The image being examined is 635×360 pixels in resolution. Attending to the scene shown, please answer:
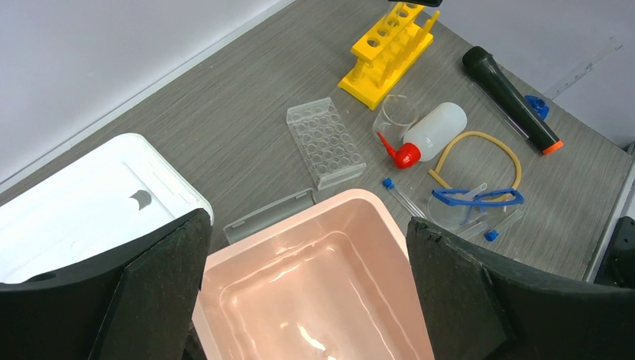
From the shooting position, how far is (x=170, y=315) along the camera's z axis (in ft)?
0.350

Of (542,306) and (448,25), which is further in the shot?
(448,25)

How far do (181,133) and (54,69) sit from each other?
6.71 inches

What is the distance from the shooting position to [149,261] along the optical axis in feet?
0.303

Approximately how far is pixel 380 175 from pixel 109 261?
47.4 cm

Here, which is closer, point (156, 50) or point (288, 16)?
point (156, 50)

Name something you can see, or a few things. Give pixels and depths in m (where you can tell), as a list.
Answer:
- pink tub (357, 197): 0.351 m
- small clear glass vessel (394, 115)

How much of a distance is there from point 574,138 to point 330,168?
499 mm

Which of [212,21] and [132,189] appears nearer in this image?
[132,189]

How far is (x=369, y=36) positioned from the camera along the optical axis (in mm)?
530

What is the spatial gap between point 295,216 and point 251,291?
6.22 inches

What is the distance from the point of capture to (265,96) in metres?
0.561

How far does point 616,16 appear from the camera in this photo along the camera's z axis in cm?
56.7

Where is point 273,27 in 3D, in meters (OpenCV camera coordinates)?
(-0.083, -0.292, 0.630)

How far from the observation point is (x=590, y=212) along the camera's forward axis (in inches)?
22.37

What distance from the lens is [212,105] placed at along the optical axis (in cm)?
53.9

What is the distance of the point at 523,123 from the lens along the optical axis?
609mm

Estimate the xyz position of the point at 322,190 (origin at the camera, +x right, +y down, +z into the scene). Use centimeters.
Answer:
(0.7, 1.6, 50.6)
